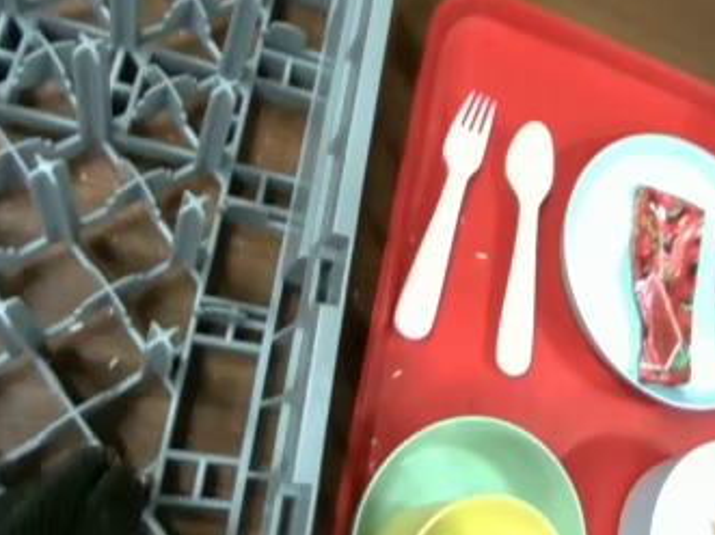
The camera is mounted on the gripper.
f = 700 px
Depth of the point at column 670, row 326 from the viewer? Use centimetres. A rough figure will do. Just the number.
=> 42
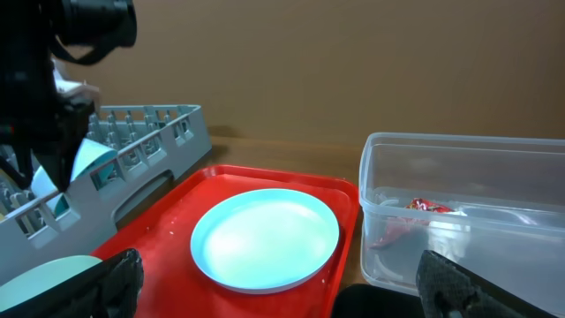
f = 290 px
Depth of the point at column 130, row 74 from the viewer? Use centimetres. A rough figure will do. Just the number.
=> 76
